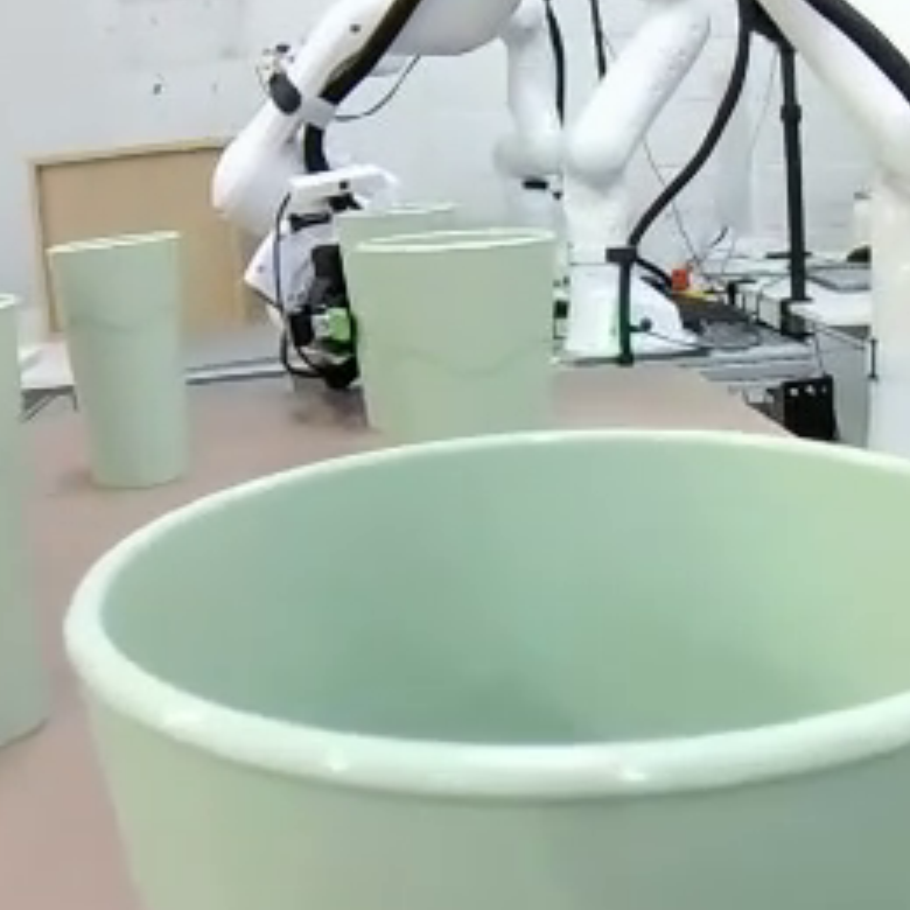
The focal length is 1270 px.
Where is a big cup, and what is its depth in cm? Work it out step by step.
Location: (453, 306)
Endpoints: (357, 342), (549, 326)
Span in the image = sqrt((549 - 357)**2 + (342 - 326)**2) = 193 px
True span ~ 8.3 cm
Depth = focal length * true span / span in the image = 1270 * 8.3 / 193 = 54.6 cm
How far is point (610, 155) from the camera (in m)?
2.087
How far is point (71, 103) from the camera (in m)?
3.311
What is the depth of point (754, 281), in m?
2.649
